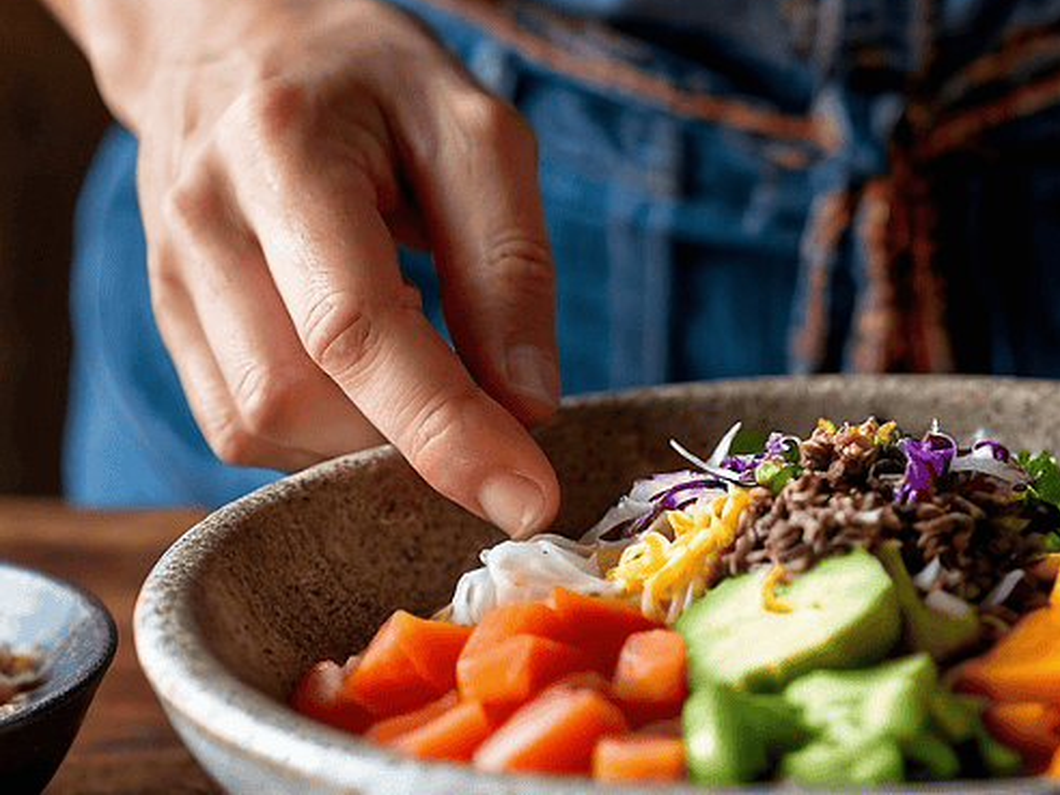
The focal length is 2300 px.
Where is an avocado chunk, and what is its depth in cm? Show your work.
Pixel: (791, 623)
Edges: (688, 647), (897, 600)
Size in pixels = √((897 − 688)² + (647 − 600)²) = 214 px
Actual size ≈ 4.8 cm
Depth = focal length × actual size / size in pixels = 2300 × 4.8 / 214 = 51.6 cm
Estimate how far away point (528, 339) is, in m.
0.65
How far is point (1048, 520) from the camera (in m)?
0.58
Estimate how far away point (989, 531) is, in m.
0.56
